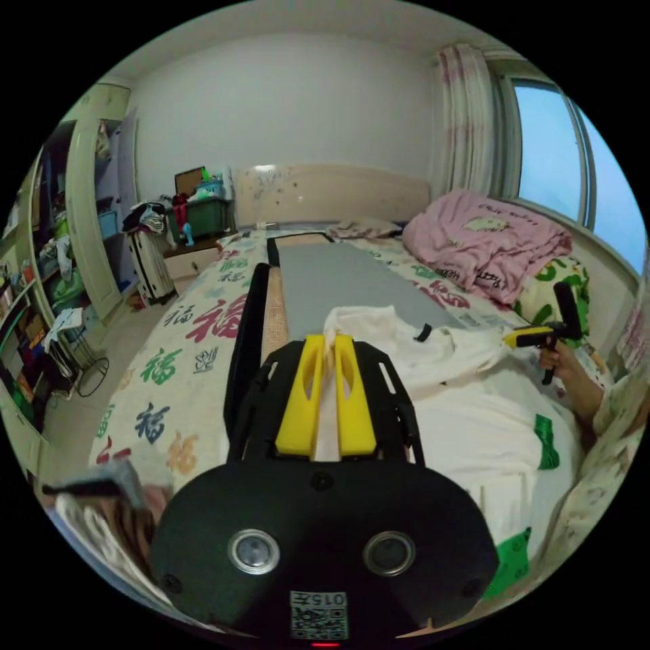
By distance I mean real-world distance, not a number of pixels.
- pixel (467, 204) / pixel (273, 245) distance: 151.3 cm.
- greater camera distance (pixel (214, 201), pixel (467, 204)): Pixel (214, 201).
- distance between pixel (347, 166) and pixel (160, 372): 247.8 cm.
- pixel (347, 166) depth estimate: 168.4 cm.
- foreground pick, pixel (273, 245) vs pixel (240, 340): Pixel (240, 340).
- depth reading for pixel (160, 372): 38.5 cm.
